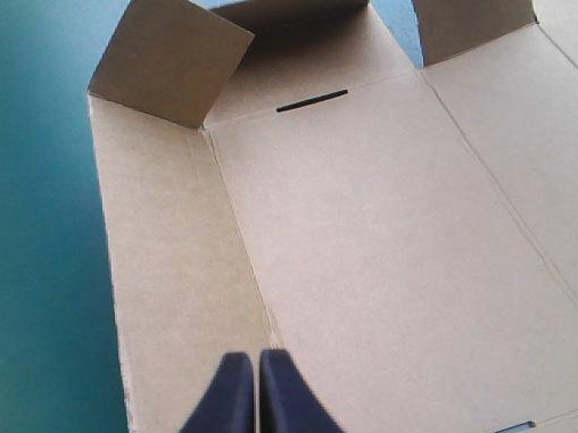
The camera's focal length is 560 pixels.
how far ahead of the gripper tips is the box @ (343, 205) along its axis
(in mm) No need to be exact. Reply in plain English.
264 mm ahead.
sideways offset the box @ (343, 205) vs gripper
(in mm) No need to be exact. Reply in plain English.
My estimate is 64 mm to the right.
